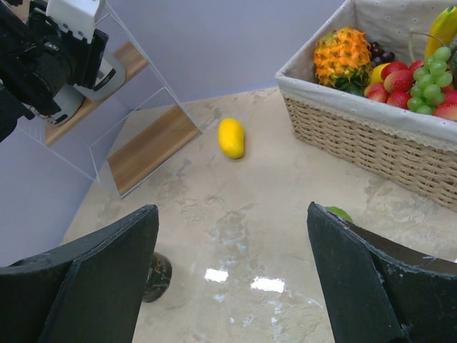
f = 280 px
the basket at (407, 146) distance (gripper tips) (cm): 37
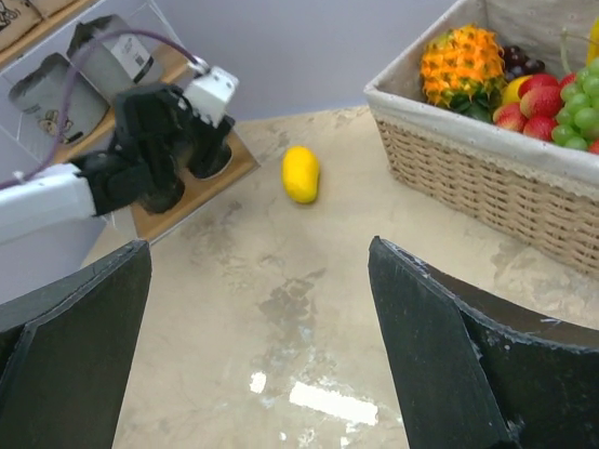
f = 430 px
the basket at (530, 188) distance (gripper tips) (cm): 41
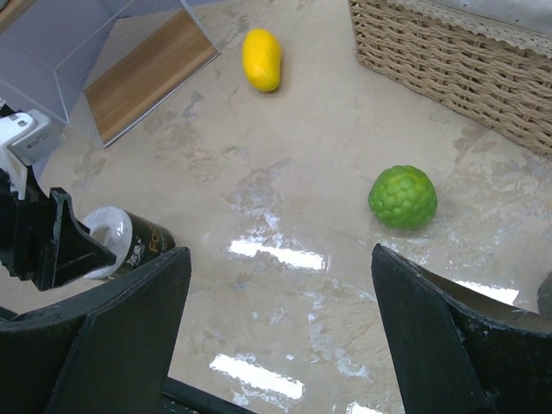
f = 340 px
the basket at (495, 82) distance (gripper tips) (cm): 34
